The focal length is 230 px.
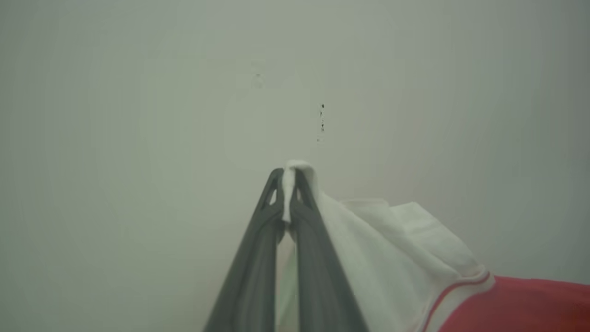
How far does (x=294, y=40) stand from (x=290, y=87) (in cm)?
9.1

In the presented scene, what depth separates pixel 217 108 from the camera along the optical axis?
29.7 cm

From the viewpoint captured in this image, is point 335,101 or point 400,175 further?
point 335,101

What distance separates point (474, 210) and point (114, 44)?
1.927 feet

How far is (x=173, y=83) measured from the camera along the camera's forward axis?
0.969 feet

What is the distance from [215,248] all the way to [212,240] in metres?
0.011

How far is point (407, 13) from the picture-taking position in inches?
17.29

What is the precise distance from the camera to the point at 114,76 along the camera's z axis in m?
0.278

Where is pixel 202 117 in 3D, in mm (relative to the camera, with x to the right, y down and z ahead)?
(-113, -51, 276)

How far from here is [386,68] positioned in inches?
15.36

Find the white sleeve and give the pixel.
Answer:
(378, 249)

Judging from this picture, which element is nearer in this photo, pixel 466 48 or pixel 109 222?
pixel 109 222

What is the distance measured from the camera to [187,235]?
0.866 feet

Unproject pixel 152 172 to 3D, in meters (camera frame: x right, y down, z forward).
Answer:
(-0.165, 0.015, 0.260)

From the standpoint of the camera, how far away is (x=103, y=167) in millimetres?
251

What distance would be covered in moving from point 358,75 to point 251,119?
0.207m

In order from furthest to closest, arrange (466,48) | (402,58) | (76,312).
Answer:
1. (466,48)
2. (402,58)
3. (76,312)

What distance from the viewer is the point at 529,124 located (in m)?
0.473
